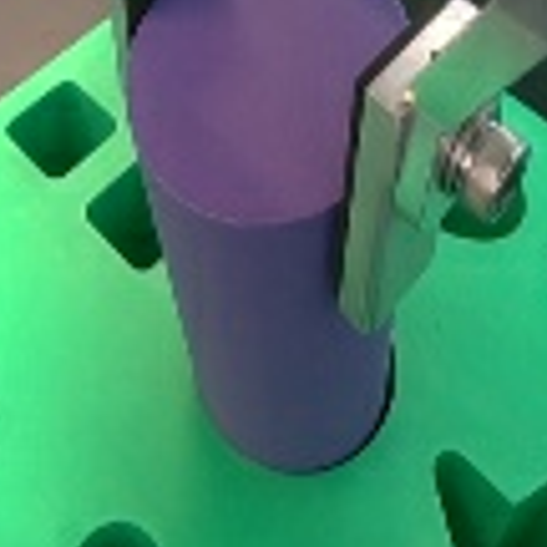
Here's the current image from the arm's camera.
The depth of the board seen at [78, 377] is 19.9 centimetres.
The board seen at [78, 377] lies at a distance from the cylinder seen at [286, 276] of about 8.3 centimetres.
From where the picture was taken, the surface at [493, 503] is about 19.5 centimetres away.
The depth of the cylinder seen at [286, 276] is 13.7 centimetres.
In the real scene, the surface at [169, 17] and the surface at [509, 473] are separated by 11.5 centimetres, point to point.
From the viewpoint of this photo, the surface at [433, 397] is 20.3 centimetres away.
